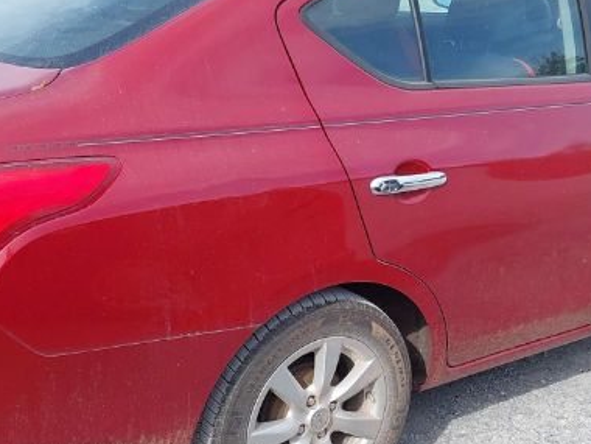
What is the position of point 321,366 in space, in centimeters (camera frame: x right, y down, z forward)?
(7, 40, 306)

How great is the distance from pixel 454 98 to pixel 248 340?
3.12ft

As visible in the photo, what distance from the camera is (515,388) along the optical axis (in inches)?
162

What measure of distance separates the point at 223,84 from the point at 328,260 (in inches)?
20.9

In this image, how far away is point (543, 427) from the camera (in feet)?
12.5

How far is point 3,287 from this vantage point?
246 centimetres

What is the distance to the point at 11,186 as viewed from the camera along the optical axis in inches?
97.4

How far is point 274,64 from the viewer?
291cm

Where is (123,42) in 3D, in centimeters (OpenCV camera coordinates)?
(-43, -45, 283)

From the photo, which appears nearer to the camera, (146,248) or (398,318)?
(146,248)

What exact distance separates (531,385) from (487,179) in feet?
3.91

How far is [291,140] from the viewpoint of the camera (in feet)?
9.43

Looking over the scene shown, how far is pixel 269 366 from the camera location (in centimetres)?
292

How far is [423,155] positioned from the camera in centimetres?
310

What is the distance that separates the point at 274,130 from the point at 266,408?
2.51ft

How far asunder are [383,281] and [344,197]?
299 millimetres

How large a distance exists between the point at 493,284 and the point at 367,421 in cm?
57

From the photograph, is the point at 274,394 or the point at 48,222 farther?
the point at 274,394

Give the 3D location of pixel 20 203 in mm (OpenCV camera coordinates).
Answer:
(-601, -40, 2477)

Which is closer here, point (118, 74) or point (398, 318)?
point (118, 74)

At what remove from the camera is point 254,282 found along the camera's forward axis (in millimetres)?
2811
